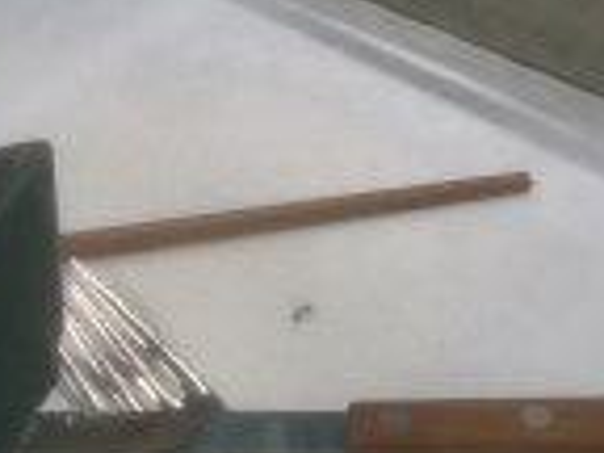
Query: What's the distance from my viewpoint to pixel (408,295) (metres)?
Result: Its depth is about 0.217 m.
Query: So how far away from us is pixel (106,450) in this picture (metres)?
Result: That's 0.194 m.
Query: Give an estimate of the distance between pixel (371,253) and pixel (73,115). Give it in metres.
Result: Around 0.112 m.
